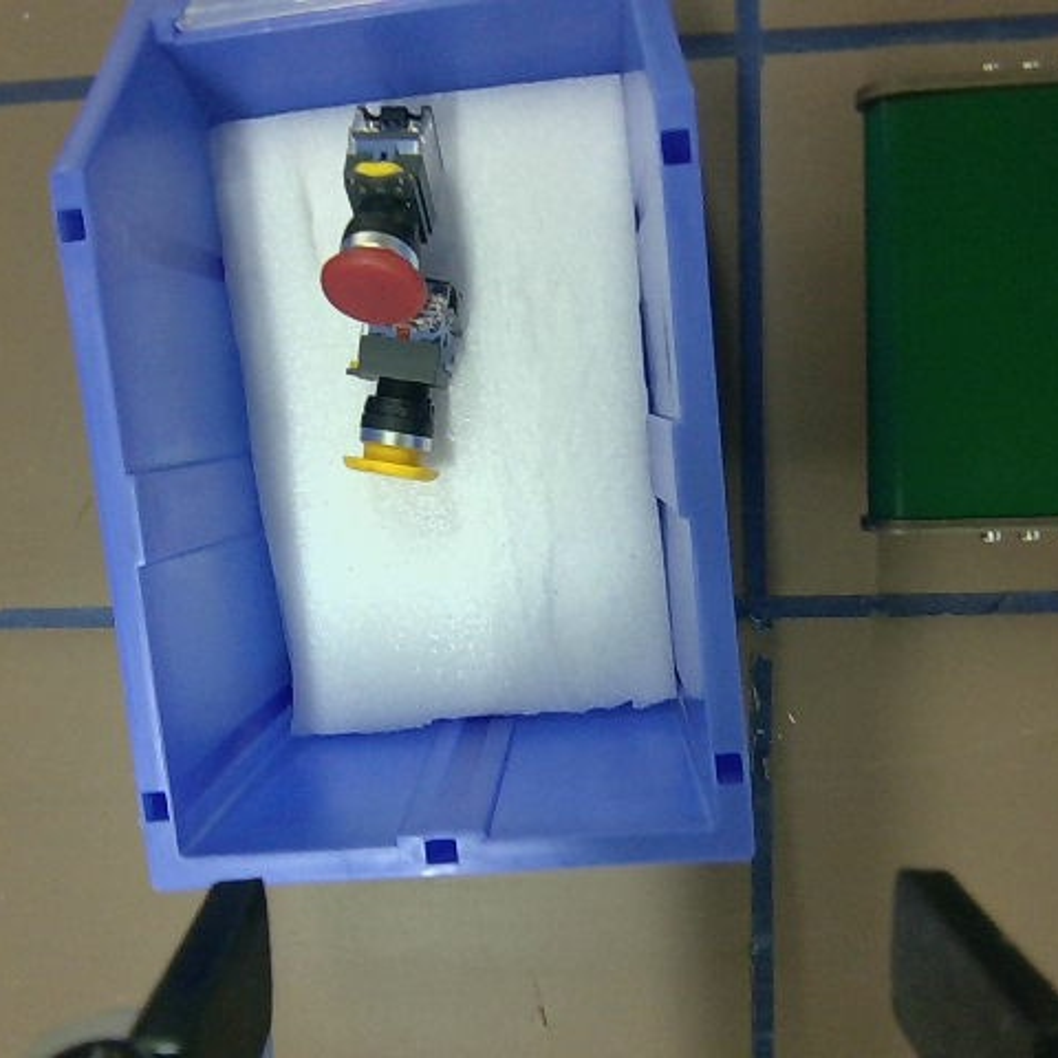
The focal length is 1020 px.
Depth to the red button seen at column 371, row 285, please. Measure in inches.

14.6in

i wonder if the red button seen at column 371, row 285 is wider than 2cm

yep

